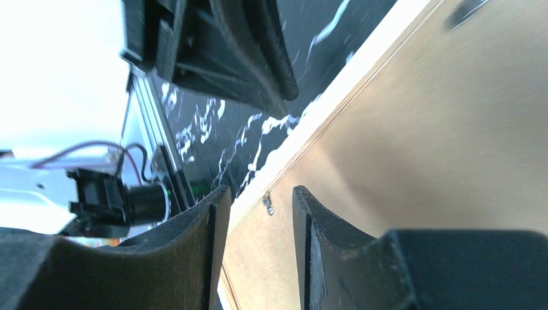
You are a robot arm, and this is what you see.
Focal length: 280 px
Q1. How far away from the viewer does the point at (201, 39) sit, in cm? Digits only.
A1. 16.0

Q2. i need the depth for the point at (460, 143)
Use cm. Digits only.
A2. 14.3

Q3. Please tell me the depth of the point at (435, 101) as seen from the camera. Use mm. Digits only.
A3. 150

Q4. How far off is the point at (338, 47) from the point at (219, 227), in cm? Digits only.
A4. 15.4

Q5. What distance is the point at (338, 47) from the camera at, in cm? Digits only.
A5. 20.1

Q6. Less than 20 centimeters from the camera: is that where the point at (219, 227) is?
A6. yes

